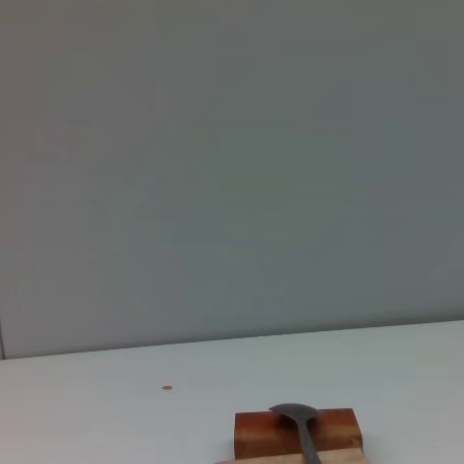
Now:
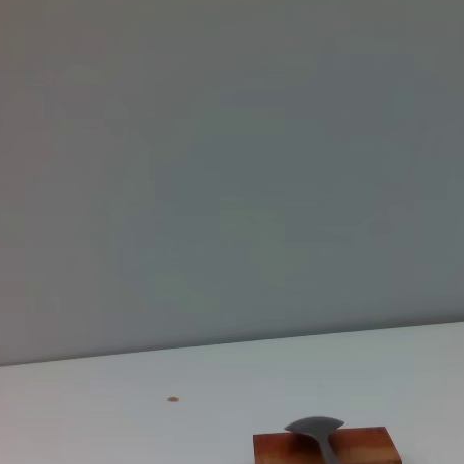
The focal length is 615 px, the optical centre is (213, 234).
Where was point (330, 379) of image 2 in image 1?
[312, 371]
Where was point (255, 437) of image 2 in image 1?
[237, 415]
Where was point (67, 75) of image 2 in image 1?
[75, 92]
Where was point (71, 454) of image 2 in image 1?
[74, 433]
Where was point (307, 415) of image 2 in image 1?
[289, 402]
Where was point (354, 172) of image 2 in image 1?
[338, 183]
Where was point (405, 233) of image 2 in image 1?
[386, 239]
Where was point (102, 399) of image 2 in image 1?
[104, 388]
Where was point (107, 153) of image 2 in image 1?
[112, 163]
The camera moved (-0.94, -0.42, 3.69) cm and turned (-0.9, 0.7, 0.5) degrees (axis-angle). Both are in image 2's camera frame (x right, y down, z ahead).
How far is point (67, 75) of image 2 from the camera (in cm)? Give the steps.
Match in image 1: (75, 92)
Lens distortion: small
Corrected for the turn = (75, 92) rotated by (0.9, -0.7, -0.5) degrees = (65, 83)
Shift in y = 83 − 75 = 8 px, too small to triangulate
Estimated depth ≈ 41.1 cm
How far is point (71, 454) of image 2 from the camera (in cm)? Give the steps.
Match in image 1: (74, 433)
Lens distortion: small
Corrected for the turn = (74, 433) rotated by (0.9, -0.7, -0.5) degrees = (68, 424)
Shift in y = 424 − 454 = -30 px
Pixels from centre = 424 − 234 = 190 px
Depth = (focal length × move down − pixels from centre × move ahead) ÷ shift = (615 × (-0.42) − 190 × 3.69) ÷ (-30) = (-258.3 − 701.1) ÷ (-30) = -959.4 ÷ (-30) = 32.0 cm
